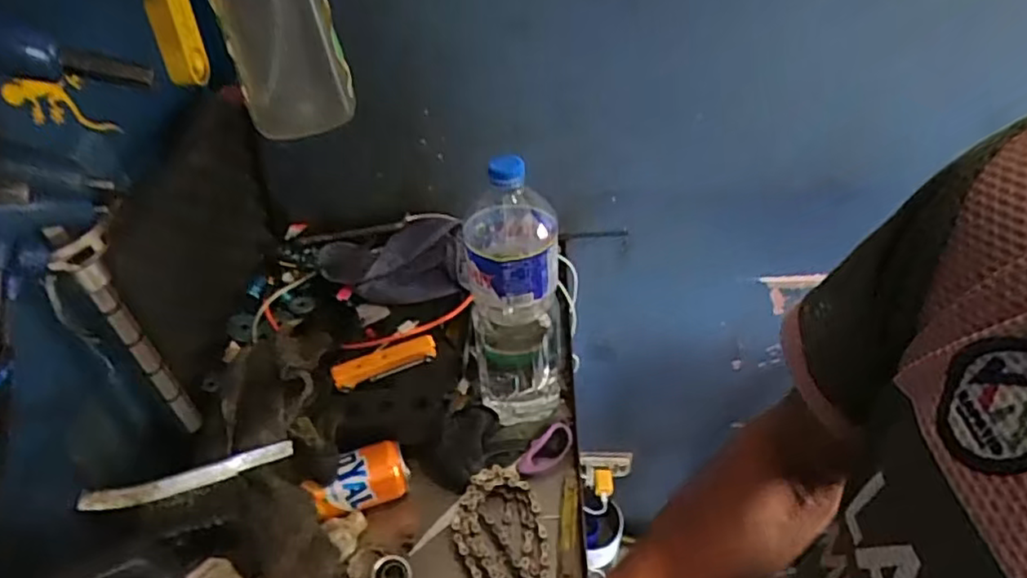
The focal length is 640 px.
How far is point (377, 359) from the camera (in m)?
0.681
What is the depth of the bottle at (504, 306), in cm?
64.4
